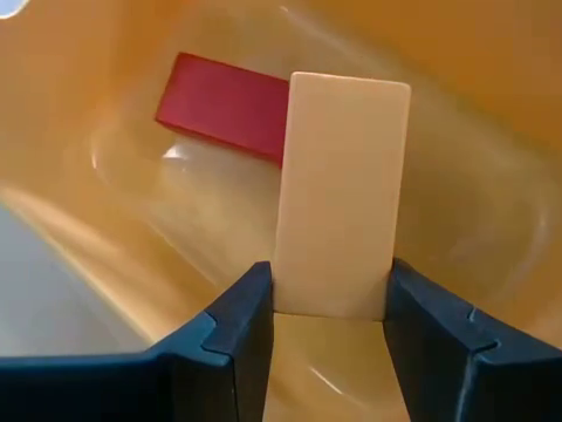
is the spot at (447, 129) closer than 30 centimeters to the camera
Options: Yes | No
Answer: Yes
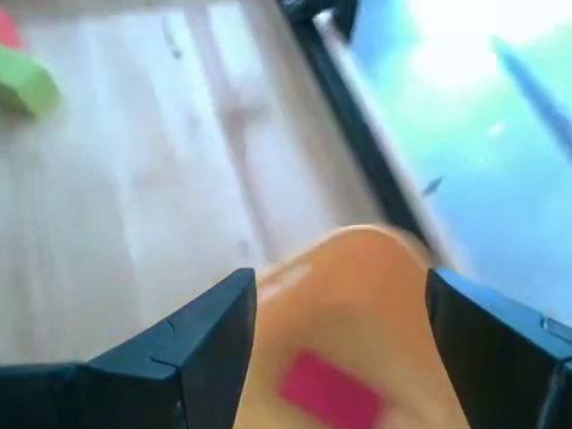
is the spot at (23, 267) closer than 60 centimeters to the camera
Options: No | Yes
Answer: Yes
